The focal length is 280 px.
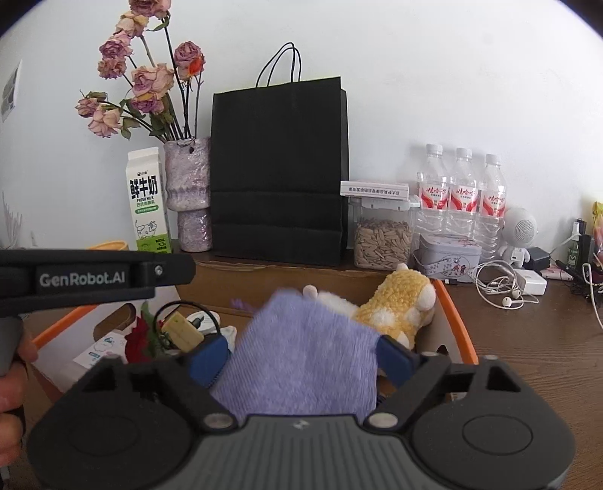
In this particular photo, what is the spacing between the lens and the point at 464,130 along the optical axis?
17.01 inches

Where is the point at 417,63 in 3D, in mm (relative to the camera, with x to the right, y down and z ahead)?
(226, -410, 404)

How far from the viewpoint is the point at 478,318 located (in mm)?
316

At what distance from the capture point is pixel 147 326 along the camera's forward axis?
7.21 inches

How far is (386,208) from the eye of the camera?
41.2 cm

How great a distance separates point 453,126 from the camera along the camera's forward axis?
436 mm

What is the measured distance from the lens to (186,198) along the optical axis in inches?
20.02

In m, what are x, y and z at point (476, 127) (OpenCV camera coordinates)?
(0.344, -0.286, 0.422)

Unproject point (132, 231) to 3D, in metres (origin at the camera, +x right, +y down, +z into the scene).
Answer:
(-0.515, -0.122, 0.735)

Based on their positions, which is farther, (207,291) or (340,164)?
(340,164)

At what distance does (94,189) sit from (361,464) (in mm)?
1034

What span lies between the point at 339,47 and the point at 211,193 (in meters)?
0.401

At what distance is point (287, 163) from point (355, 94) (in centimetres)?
21.2

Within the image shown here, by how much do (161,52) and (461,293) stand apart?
34.59 inches

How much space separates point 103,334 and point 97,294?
0.195m

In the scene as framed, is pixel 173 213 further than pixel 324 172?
Yes

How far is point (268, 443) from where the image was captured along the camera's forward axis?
0.159 feet

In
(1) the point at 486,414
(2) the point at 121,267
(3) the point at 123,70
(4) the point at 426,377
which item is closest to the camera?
(1) the point at 486,414

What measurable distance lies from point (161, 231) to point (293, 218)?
0.278 m

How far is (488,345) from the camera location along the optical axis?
26.2 cm

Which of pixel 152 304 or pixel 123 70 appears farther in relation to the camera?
pixel 123 70

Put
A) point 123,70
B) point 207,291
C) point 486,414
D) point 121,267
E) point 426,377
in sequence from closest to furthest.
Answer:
1. point 486,414
2. point 426,377
3. point 121,267
4. point 207,291
5. point 123,70

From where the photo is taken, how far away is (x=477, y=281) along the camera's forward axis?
1.321 ft
